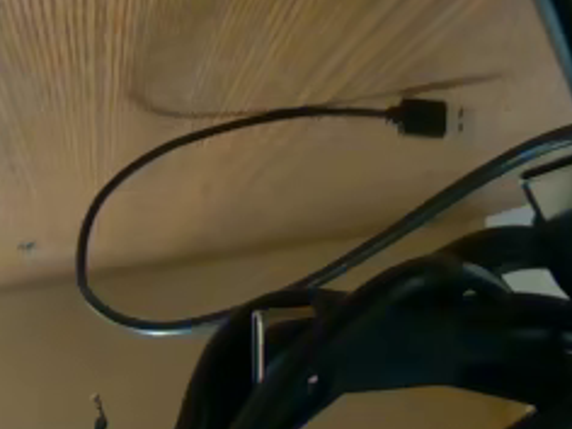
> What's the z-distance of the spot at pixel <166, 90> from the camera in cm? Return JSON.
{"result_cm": 25.2}
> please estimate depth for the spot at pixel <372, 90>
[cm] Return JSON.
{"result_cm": 30.1}
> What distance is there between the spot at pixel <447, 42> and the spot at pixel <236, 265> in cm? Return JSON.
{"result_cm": 70.7}
